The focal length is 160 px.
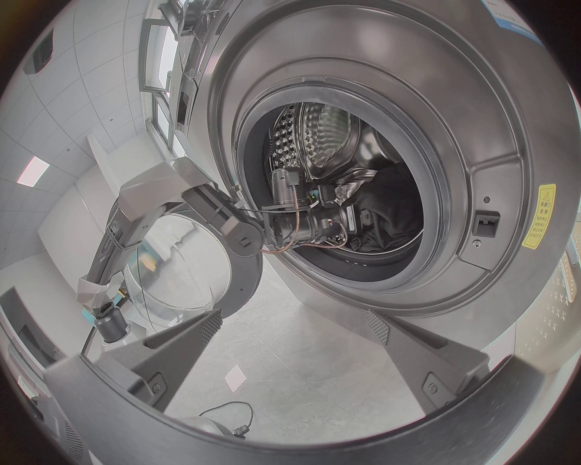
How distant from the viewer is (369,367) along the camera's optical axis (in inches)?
13.17

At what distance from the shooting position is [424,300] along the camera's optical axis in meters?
0.162

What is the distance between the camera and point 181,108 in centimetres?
22.7

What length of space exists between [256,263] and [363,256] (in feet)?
0.837

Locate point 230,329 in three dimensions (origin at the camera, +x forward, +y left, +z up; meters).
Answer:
(0.681, 0.303, -0.490)

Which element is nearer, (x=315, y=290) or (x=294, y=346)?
(x=315, y=290)

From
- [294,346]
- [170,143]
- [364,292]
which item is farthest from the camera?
[170,143]

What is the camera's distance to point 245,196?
0.316 meters

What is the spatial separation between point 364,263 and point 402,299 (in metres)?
0.100

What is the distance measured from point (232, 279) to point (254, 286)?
63 mm

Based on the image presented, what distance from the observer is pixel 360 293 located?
26.8cm

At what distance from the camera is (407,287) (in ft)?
0.568

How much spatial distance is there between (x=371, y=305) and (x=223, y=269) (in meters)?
0.349

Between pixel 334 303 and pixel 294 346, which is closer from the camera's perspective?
pixel 334 303

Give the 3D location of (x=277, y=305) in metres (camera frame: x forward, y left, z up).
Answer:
(0.702, 0.066, -0.344)

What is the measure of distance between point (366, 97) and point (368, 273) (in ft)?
0.833

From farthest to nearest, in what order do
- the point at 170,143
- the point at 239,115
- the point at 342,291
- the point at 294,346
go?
the point at 170,143 > the point at 294,346 > the point at 342,291 > the point at 239,115

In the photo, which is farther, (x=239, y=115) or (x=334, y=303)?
(x=334, y=303)

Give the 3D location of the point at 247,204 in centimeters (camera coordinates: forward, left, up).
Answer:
(33.5, 9.5, 6.0)

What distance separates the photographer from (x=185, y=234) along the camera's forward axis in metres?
0.323

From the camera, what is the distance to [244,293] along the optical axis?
0.427m

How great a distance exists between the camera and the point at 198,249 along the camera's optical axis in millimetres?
340

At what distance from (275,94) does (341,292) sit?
34.9 centimetres
